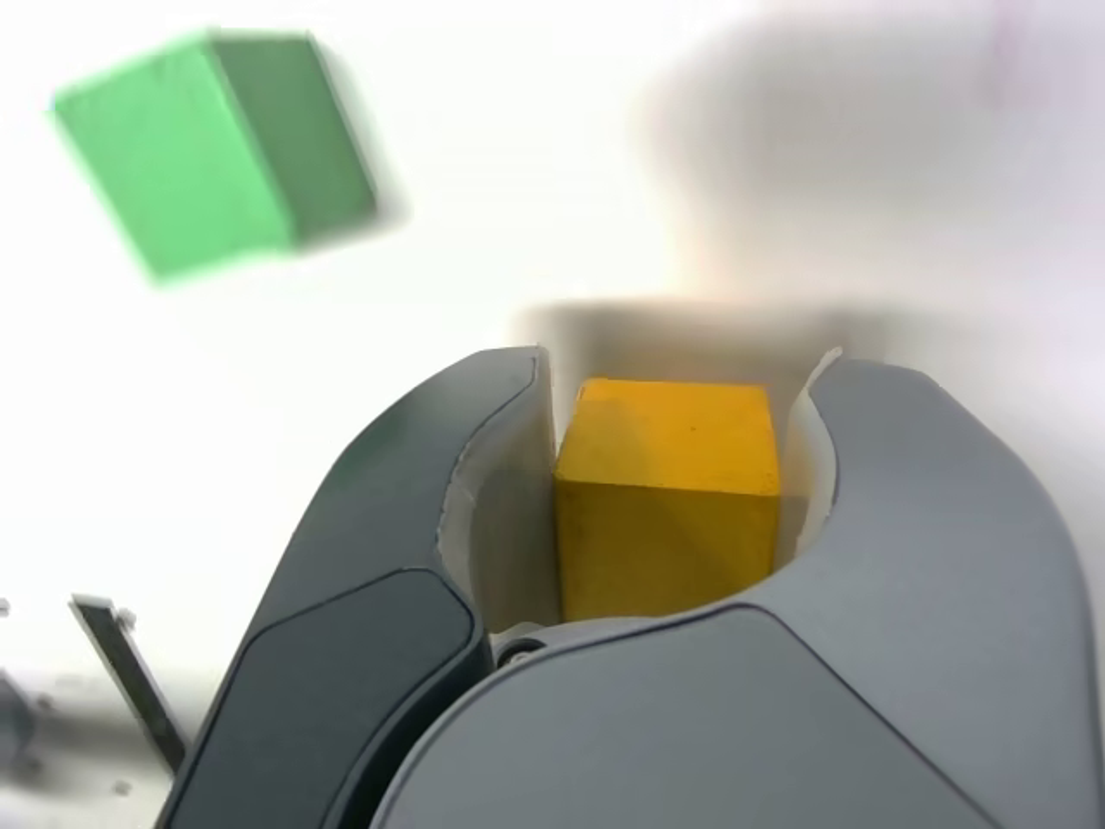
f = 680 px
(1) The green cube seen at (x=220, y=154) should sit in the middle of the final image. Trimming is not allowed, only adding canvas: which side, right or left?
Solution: Left.
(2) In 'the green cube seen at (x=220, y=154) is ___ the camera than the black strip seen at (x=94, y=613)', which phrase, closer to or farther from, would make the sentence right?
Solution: Closer to.
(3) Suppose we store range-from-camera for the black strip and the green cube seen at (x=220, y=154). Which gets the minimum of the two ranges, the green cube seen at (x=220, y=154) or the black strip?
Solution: The green cube.
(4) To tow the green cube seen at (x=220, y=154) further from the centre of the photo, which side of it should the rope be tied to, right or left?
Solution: Left.
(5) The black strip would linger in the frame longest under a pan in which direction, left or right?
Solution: Left.
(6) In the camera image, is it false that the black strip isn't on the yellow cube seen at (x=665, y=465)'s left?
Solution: Yes.
